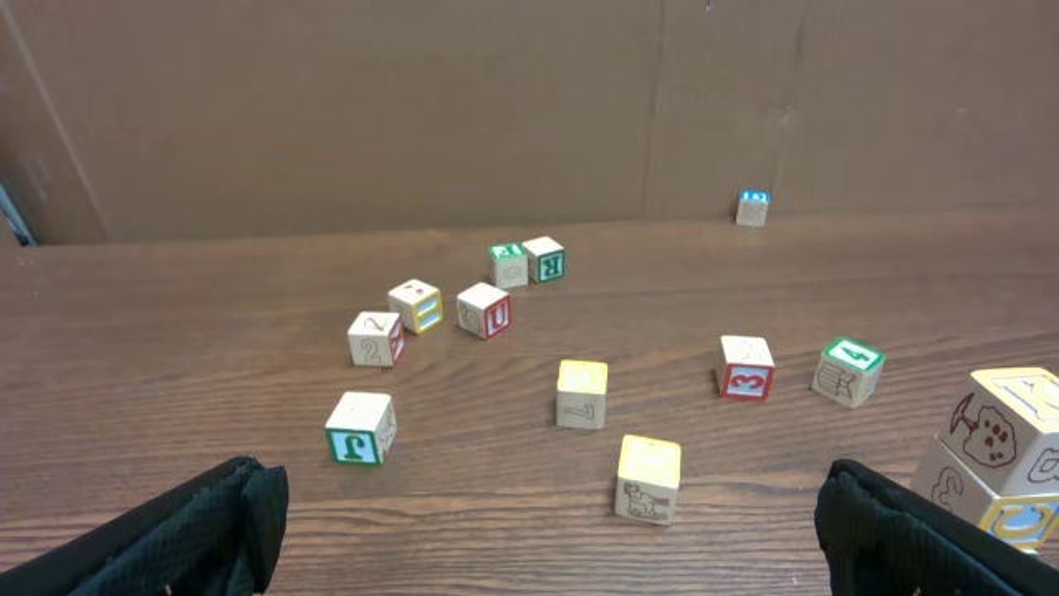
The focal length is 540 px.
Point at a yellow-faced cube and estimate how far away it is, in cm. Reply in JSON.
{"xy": [649, 464], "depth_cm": 27.4}
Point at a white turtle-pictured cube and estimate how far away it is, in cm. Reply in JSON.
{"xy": [361, 422], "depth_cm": 30.4}
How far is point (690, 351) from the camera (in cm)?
40.5
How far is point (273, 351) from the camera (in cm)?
41.7
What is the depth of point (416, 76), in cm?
55.8
